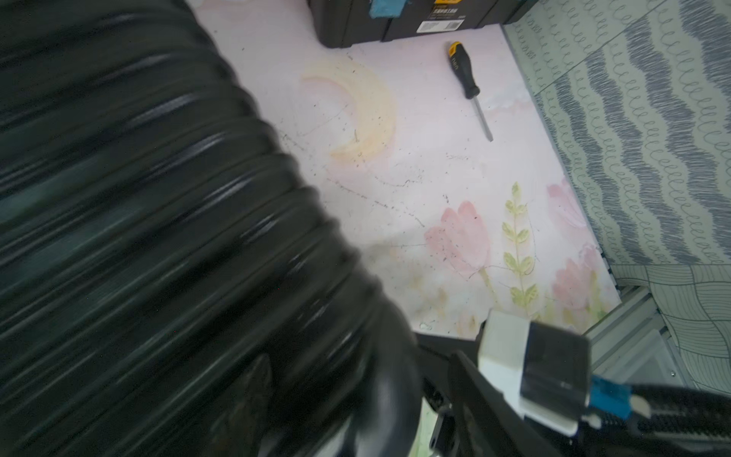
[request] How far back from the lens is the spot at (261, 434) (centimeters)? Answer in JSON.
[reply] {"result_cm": 8.6}
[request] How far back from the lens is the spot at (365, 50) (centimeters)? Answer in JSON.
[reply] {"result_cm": 38.3}
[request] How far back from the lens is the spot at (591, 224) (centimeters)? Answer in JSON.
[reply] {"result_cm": 49.5}
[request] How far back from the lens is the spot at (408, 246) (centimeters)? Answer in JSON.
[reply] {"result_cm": 35.6}
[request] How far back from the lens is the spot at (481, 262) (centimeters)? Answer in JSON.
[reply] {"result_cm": 38.4}
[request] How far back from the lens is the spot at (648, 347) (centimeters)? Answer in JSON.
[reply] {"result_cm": 43.9}
